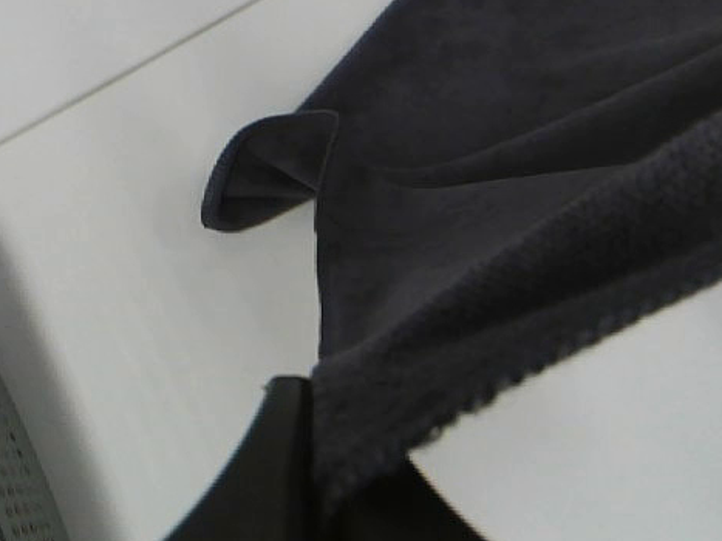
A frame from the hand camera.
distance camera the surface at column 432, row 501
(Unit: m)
0.084 m
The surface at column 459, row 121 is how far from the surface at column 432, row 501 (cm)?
43.2 cm
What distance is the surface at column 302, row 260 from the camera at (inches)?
18.7 in
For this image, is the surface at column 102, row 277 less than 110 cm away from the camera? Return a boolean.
True
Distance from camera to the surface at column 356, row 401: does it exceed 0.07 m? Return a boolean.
True
